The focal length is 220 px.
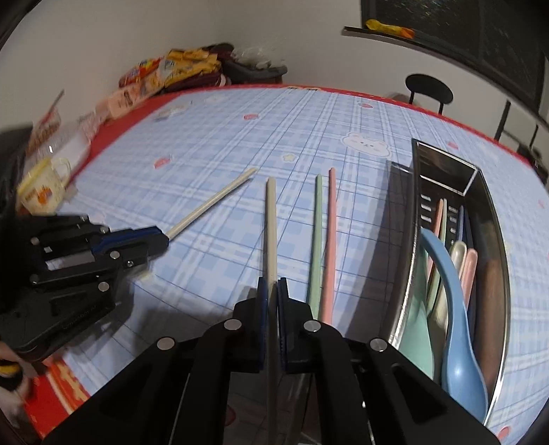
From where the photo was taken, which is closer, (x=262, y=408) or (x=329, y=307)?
(x=262, y=408)

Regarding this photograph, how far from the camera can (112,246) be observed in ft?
0.388

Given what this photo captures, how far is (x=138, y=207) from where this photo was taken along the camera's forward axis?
0.689 feet

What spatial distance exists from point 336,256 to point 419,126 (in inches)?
13.20

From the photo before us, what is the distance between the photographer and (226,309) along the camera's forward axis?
0.444 feet

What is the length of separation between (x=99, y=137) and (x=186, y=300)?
0.602m

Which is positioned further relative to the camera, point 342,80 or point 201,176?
point 342,80

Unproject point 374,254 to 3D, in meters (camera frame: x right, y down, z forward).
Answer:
(0.077, 0.024, 0.153)

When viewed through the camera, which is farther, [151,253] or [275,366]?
[151,253]

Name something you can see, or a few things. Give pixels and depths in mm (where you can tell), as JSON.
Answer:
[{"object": "green chopstick", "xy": [315, 240], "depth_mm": 163}, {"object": "steel tray", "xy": [497, 240]}, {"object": "blue spoon", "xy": [454, 310]}]

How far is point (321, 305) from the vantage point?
131mm

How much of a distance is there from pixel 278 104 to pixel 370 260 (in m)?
0.337

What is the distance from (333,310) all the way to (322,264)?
3.5 cm

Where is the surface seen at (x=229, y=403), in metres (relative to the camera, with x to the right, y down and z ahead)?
(-0.026, 0.108, 0.093)

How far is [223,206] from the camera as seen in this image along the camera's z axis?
19.8 cm

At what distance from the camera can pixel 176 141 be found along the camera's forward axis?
30.3 cm

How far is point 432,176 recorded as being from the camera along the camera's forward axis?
7.84 inches

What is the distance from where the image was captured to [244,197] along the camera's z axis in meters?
0.203
